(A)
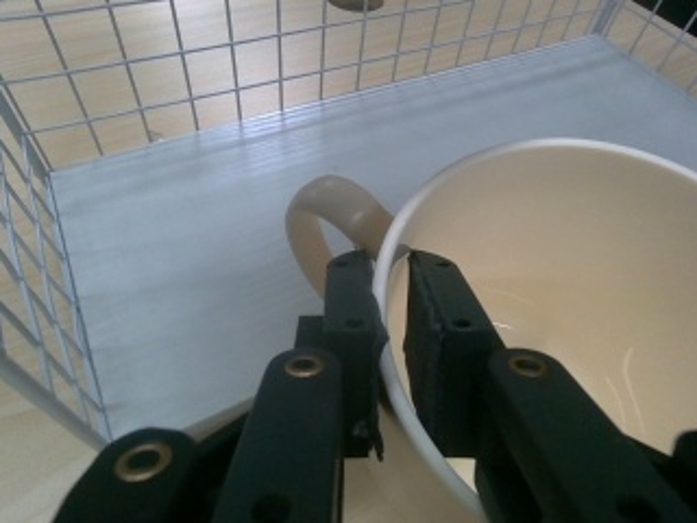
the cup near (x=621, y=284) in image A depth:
172 mm.
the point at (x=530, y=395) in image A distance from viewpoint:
65 mm.
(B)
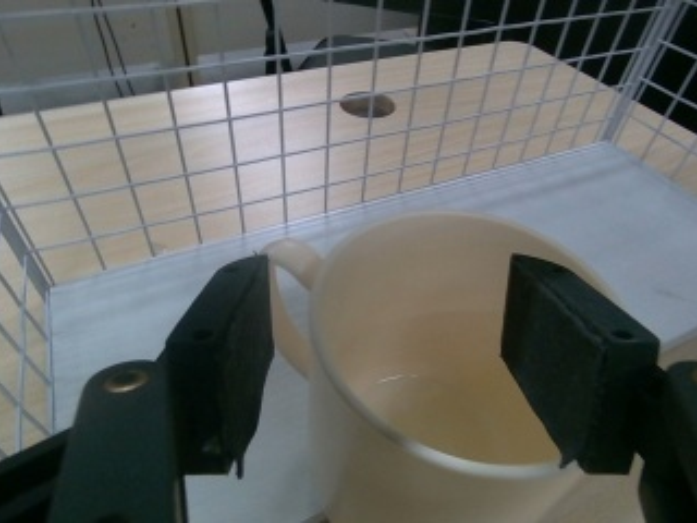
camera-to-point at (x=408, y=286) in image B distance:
164 mm.
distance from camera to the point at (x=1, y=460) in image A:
166 mm.
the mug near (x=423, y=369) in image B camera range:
192 mm.
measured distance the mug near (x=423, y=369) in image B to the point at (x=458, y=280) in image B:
47 mm.
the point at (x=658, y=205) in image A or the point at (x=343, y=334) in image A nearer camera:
The point at (x=343, y=334) in image A.
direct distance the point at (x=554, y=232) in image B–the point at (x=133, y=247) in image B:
253 mm.
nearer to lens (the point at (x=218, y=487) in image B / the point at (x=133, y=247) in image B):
The point at (x=218, y=487) in image B.
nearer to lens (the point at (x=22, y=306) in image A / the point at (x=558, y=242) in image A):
The point at (x=558, y=242) in image A.
